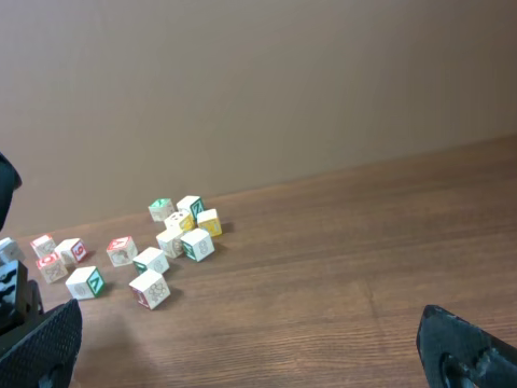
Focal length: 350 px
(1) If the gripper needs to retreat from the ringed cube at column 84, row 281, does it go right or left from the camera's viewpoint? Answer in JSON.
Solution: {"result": "right"}
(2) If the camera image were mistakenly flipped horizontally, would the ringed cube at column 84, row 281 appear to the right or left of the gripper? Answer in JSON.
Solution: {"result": "right"}
